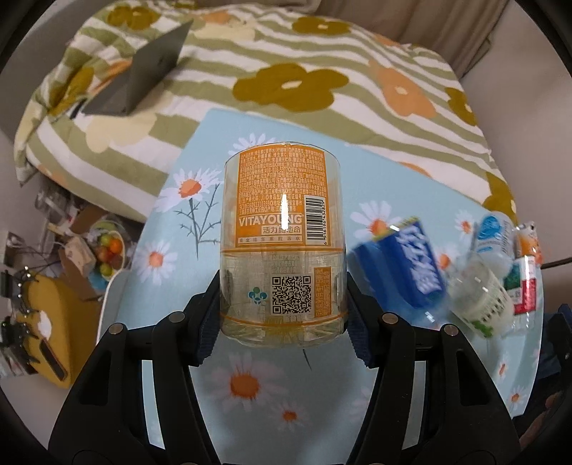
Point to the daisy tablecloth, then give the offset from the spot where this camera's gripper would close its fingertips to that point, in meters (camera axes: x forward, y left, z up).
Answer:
[250,393], offset (0.011, 0.029, -0.113)

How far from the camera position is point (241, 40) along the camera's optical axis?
0.585 m

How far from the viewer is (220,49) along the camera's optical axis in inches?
21.86

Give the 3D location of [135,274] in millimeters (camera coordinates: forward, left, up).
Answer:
(154, 129, -48)

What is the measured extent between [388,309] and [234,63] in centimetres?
72.0

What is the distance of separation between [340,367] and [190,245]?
0.171 meters

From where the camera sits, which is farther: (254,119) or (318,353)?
(254,119)

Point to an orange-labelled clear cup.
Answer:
(282, 236)

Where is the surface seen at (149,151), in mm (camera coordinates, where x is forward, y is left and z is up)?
(431, 316, 159)

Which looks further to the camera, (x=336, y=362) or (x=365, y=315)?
(x=336, y=362)

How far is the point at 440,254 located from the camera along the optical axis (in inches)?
8.16

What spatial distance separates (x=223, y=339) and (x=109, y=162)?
1.786ft

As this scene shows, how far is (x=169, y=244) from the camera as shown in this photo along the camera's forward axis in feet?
0.572

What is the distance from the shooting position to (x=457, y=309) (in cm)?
15.8

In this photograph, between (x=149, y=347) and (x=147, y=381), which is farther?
(x=147, y=381)

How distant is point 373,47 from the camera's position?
2.128ft

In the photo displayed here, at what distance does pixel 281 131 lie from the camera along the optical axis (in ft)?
0.754

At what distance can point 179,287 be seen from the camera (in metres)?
0.164

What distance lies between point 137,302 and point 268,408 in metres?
0.146
